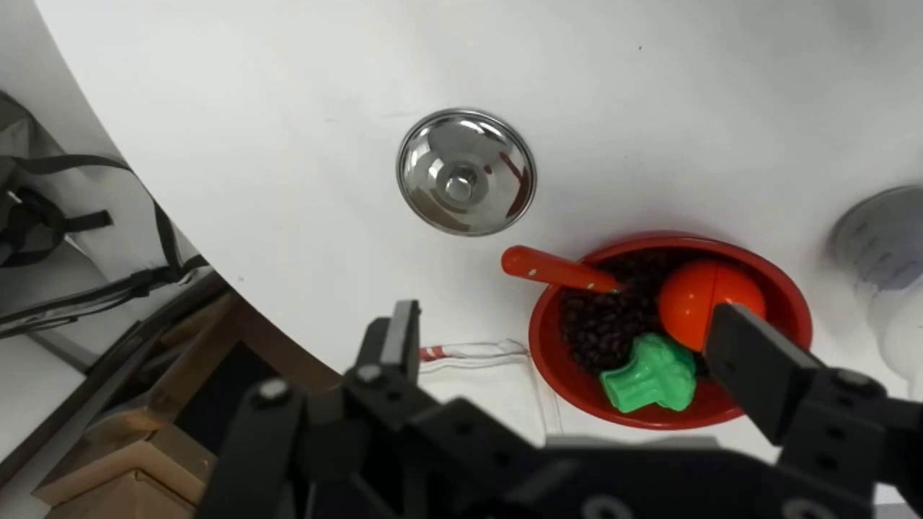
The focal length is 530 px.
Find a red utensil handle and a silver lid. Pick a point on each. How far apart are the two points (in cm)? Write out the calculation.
Red utensil handle: at (527, 264), depth ≈ 25.7 cm
Silver lid: at (466, 164), depth ≈ 33.5 cm
Difference across the image ≈ 6.9 cm
Depth difference = 33.5 - 25.7 = 7.8 cm
Distance = √(difference across the image² + depth difference²) = √(6.9² + 7.8²) = 10.4 cm
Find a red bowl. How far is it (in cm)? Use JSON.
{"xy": [575, 384], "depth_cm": 36.8}
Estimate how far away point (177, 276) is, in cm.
65.6
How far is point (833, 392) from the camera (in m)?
0.113
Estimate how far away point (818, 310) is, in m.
0.353
